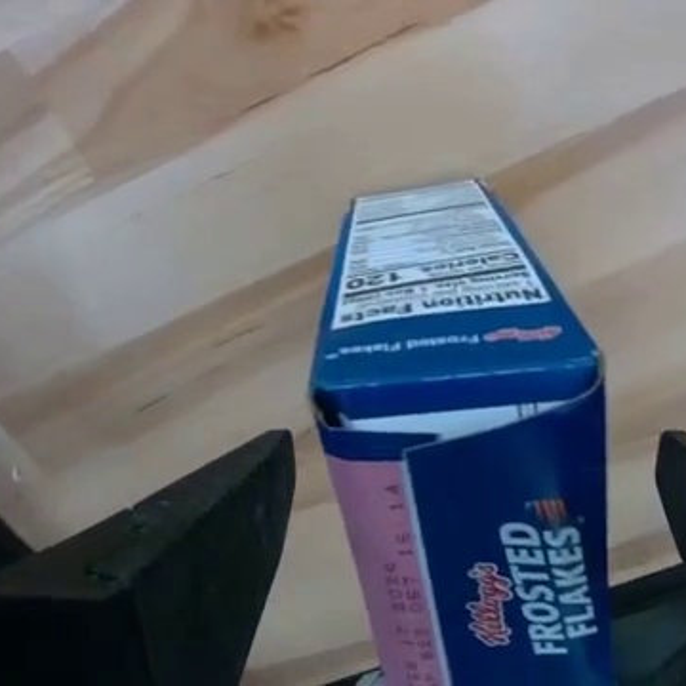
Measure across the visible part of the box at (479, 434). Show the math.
Physical span ~ 4.0 cm
Edges: (322, 439), (604, 431)
Span in the image = sqrt((604 - 322)**2 + (439 - 431)**2) = 282 px
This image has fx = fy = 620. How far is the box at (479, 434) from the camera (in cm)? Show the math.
Distance = focal length * physical span / span in the image = 620 * 4.0 / 282 = 8.8 cm
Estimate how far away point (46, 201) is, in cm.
18.5
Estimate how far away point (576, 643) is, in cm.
10.2
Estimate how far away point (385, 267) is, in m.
0.125
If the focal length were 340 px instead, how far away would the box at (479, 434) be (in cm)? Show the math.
Distance = focal length * physical span / span in the image = 340 * 4.0 / 282 = 4.8 cm
